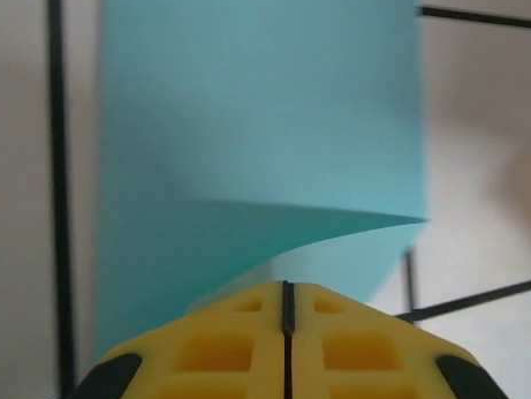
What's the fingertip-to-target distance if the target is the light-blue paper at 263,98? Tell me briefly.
Looks like 2.2 in.
